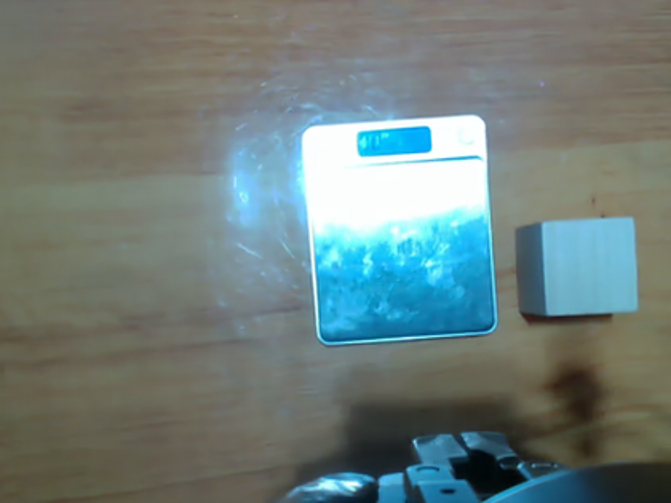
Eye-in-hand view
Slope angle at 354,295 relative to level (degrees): 2
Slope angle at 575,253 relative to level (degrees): 1
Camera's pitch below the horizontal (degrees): 88
